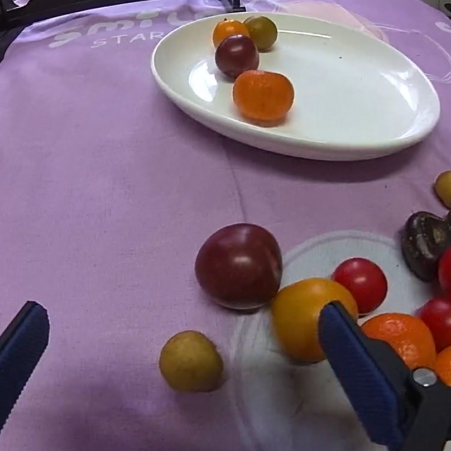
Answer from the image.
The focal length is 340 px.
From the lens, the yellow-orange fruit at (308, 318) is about 12.9 cm away.
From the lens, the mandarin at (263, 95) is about 22.2 cm away.
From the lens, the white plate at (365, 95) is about 27.1 cm away.
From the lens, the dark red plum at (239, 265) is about 14.5 cm away.
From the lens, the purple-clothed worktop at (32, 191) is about 22.6 cm away.
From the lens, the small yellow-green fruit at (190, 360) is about 13.0 cm away.
